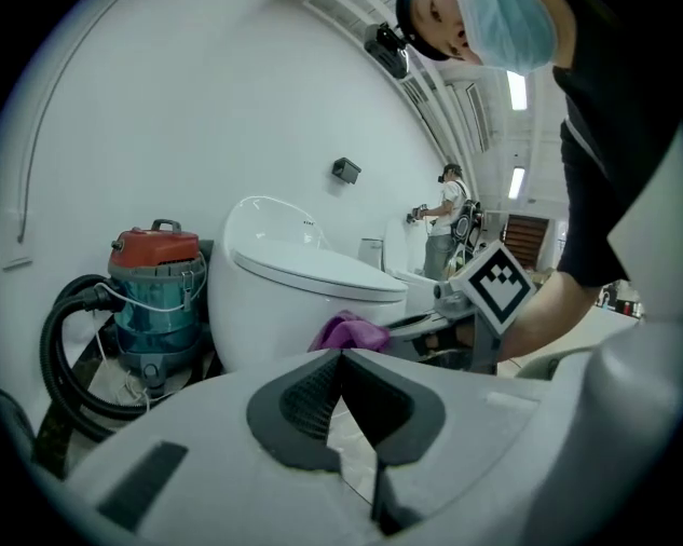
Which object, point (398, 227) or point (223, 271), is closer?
point (223, 271)

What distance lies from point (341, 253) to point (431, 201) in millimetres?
1998

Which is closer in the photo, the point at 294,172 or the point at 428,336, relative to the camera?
the point at 428,336

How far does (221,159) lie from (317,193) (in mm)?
597

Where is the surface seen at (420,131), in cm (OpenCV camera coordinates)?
(111.5, -200.6, 170.9)

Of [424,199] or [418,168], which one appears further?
[424,199]

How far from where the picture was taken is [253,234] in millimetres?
473

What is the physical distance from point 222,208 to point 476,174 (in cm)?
462.4

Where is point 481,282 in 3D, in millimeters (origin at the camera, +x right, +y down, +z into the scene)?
(126, 9, 119)

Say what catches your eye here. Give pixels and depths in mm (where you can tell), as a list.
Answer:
- cloth (349, 331): 147 mm
- toilet (286, 299): 208 mm
- vacuum cleaner (155, 287)

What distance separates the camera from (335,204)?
1.10 m

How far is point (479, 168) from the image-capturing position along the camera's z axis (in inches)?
98.11

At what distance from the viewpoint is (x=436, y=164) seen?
2.21m

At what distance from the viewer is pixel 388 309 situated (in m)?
0.24

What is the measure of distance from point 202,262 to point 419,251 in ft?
8.00

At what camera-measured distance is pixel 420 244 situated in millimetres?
2228

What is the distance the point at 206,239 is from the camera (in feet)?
2.11

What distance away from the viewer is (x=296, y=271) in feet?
0.66
